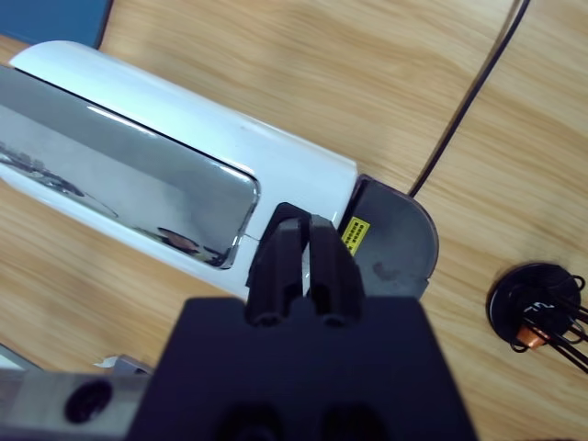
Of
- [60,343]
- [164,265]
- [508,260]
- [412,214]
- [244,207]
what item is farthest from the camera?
[60,343]

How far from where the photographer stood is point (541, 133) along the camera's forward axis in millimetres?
302

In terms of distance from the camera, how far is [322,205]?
0.420 feet

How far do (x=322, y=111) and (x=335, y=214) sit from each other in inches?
9.23

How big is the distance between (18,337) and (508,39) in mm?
801

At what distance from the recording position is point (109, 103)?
0.130 meters

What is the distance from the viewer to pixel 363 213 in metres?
0.174

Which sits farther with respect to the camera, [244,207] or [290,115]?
[290,115]

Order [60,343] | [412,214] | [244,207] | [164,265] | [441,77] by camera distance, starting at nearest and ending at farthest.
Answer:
[244,207] → [412,214] → [441,77] → [164,265] → [60,343]

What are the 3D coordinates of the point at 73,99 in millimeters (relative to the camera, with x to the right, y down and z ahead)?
(-111, -65, 130)

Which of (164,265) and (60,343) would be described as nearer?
(164,265)

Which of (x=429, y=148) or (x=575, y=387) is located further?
(x=575, y=387)

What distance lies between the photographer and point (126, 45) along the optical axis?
12.85 inches

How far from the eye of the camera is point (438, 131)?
0.313 m

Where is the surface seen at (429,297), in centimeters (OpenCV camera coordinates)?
(16.5, 8.2, 35.2)

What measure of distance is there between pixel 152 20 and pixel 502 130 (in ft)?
1.397

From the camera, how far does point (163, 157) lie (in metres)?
0.129

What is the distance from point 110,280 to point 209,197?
0.361 metres

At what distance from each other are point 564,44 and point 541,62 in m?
0.033

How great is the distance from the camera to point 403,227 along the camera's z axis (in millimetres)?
173

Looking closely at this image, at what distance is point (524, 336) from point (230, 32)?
0.490 m

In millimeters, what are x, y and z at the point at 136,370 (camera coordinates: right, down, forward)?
(-248, 205, 406)

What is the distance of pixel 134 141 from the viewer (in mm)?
130
